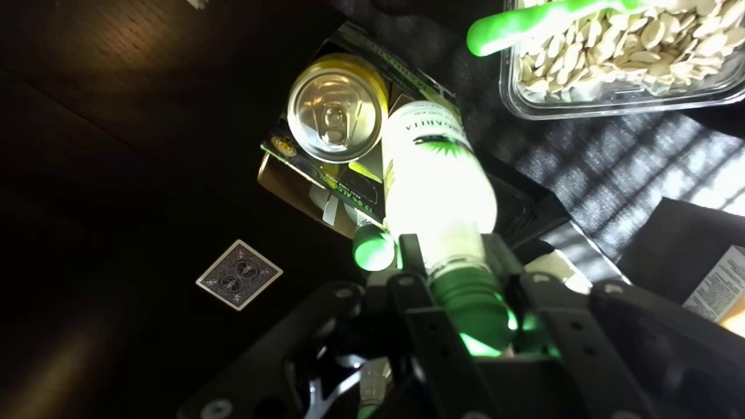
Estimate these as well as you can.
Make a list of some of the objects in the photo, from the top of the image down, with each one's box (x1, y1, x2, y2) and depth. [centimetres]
1. green plastic utensil: [467, 0, 651, 56]; 27.1 cm
2. pumpkin seed: [608, 13, 630, 31]; 30.7 cm
3. pumpkin seed: [627, 16, 650, 33]; 30.6 cm
4. pumpkin seed: [691, 16, 721, 38]; 29.6 cm
5. pumpkin seed: [640, 20, 665, 50]; 30.6 cm
6. black cardboard box: [258, 23, 460, 237]; 27.7 cm
7. pumpkin seed: [696, 33, 728, 56]; 30.3 cm
8. pumpkin seed: [547, 34, 564, 58]; 31.5 cm
9. pumpkin seed: [563, 43, 582, 71]; 31.6 cm
10. clear plastic container: [499, 45, 745, 120]; 31.7 cm
11. pumpkin seed: [630, 51, 661, 64]; 31.7 cm
12. yellow beverage can: [287, 53, 388, 164]; 23.3 cm
13. pumpkin seed: [526, 78, 549, 93]; 32.7 cm
14. green capped bottle: [382, 101, 513, 351]; 16.9 cm
15. black cardboard box: [618, 198, 745, 336]; 46.9 cm
16. green capped bottle: [345, 204, 396, 272]; 26.6 cm
17. playing card: [196, 240, 283, 310]; 50.2 cm

